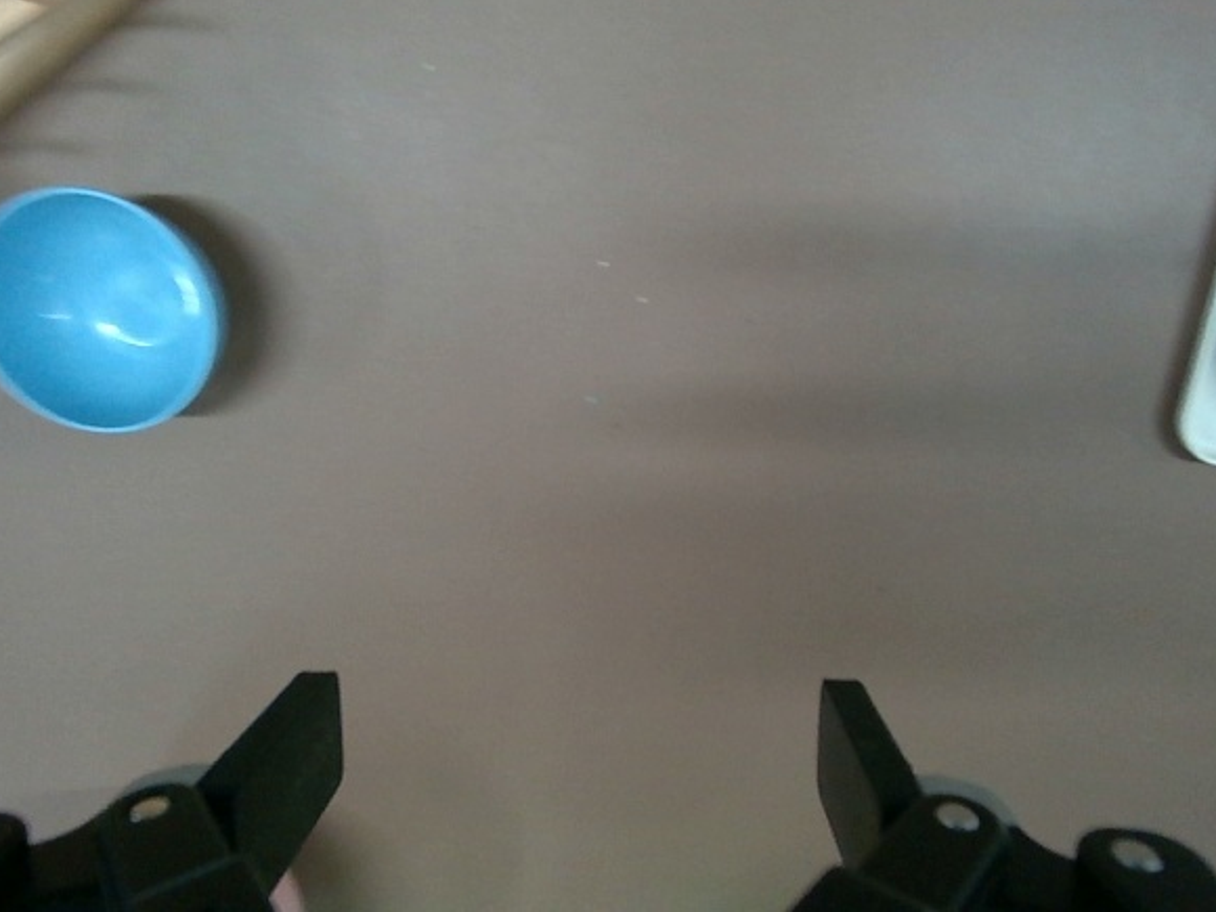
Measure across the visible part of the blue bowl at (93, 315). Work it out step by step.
True size ~ 13.5 cm
Edges: (33, 410), (144, 207)
Size in pixels = sqrt((144 - 33)**2 + (410 - 207)**2) = 231 px
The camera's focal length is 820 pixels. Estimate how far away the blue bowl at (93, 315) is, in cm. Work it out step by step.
Distance from the camera = focal length * true size / size in pixels = 820 * 13.5 / 231 = 47.9 cm
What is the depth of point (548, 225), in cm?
49.0
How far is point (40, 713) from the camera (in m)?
0.57
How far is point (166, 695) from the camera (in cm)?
56.8
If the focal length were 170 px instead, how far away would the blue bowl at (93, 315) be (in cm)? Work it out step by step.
Distance from the camera = focal length * true size / size in pixels = 170 * 13.5 / 231 = 9.9 cm
